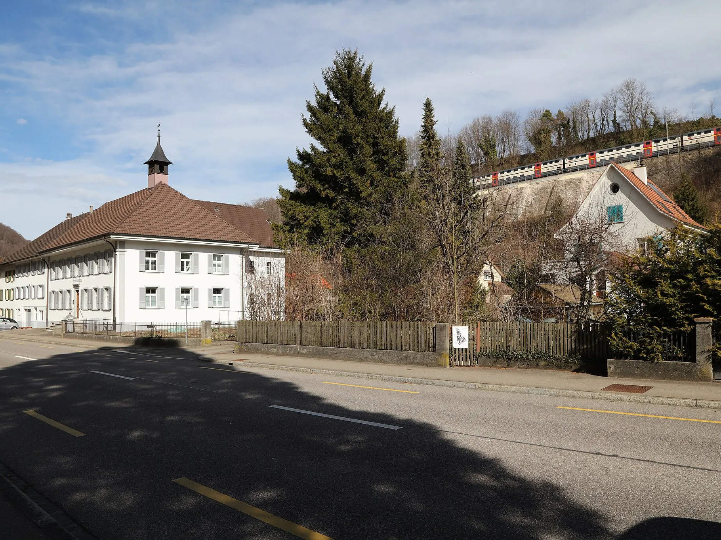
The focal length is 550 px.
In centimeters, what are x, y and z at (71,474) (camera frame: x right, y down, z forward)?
(-338, 240, 652)

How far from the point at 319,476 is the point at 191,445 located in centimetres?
236

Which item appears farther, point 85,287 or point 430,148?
point 85,287

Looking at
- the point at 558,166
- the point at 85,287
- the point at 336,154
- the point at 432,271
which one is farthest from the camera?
the point at 558,166

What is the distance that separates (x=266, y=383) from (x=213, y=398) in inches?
102

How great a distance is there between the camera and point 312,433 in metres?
8.15

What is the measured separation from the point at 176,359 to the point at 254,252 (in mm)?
27410

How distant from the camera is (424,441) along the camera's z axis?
24.9 ft

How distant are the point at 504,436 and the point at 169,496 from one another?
4577 mm

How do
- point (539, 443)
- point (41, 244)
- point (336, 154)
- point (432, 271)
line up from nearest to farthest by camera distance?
point (539, 443) < point (432, 271) < point (336, 154) < point (41, 244)

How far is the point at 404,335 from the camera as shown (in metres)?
17.8

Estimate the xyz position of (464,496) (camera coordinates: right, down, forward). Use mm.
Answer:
(1002, 2195, 5346)

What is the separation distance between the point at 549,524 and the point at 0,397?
1222cm

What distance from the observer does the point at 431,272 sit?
19.1 m

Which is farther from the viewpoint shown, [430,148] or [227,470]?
[430,148]

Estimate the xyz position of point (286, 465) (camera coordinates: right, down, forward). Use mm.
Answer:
(-875, 2306, 6537)

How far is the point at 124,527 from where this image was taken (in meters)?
4.88

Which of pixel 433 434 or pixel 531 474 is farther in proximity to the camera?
pixel 433 434

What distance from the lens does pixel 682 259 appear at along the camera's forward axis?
13010 millimetres

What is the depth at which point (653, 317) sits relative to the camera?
13102 mm

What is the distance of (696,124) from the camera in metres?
79.3

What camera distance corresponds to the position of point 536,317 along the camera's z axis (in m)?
19.8

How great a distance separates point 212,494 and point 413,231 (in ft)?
55.4
